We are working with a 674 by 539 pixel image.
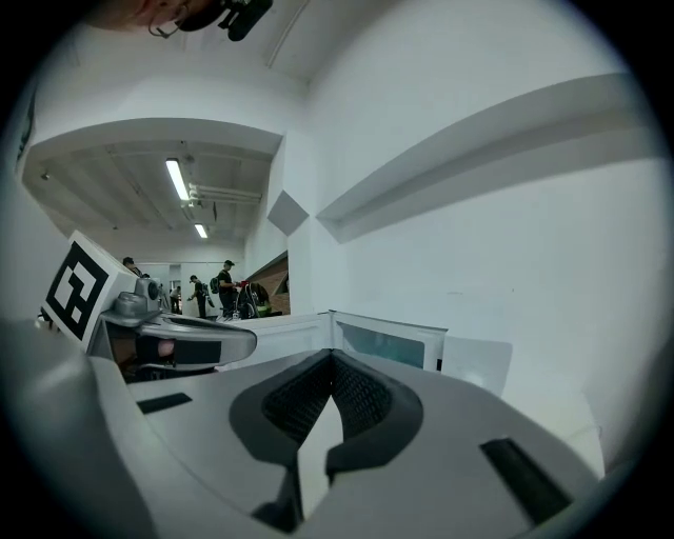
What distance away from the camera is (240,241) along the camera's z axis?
16.926 feet

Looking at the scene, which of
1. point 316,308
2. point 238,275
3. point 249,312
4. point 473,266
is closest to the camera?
point 473,266

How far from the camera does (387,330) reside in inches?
12.42

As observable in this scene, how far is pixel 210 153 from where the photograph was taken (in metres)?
1.671

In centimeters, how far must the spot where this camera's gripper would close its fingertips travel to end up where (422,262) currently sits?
52.6

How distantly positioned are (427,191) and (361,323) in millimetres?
507

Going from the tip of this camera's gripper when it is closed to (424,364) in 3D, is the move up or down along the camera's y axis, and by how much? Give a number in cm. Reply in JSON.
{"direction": "down", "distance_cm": 11.8}

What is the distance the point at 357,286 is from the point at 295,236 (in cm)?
53.3

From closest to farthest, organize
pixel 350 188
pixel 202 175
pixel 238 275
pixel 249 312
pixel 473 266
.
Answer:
pixel 473 266 → pixel 350 188 → pixel 249 312 → pixel 202 175 → pixel 238 275

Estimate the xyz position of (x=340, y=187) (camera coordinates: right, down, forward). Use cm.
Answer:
(1.6, -35.7, 64.8)

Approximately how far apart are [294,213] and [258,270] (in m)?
2.129

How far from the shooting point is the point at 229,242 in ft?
16.221

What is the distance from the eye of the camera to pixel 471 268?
392 millimetres

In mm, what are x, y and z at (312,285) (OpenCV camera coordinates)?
(-128, 84, 812)

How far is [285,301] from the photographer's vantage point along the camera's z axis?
1.736 meters

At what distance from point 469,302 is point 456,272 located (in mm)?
102

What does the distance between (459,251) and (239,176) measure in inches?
131.10

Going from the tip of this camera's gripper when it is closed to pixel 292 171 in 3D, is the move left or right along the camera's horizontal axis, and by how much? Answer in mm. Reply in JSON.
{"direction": "left", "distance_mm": 248}

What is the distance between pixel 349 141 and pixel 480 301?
2.571 feet

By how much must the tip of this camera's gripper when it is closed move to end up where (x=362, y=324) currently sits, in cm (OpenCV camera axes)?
(7.0, 8.2, 26.8)

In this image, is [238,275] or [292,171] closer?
[292,171]

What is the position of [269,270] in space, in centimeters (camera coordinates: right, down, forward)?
(-112.6, 0.6, 251.6)

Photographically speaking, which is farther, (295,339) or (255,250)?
(255,250)

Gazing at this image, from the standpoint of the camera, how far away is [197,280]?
3.965 meters

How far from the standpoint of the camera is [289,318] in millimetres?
408

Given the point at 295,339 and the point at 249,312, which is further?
the point at 249,312

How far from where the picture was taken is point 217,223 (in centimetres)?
382.1
